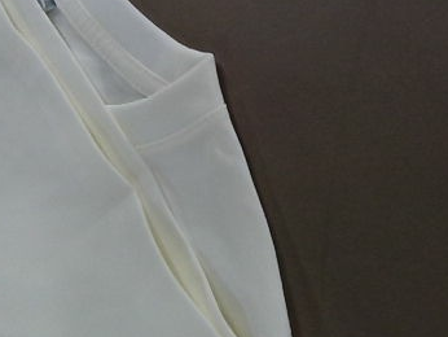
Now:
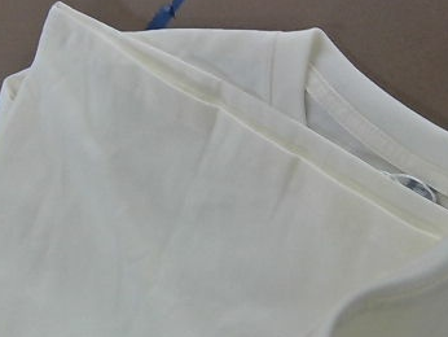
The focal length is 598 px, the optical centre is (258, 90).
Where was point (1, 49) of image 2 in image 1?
out of view
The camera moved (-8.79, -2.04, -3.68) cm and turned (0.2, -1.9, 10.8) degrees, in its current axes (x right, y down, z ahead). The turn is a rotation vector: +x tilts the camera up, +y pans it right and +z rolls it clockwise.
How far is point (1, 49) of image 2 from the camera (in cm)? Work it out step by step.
In image 1: out of view, so can't triangulate
Estimated depth ≈ 40.4 cm
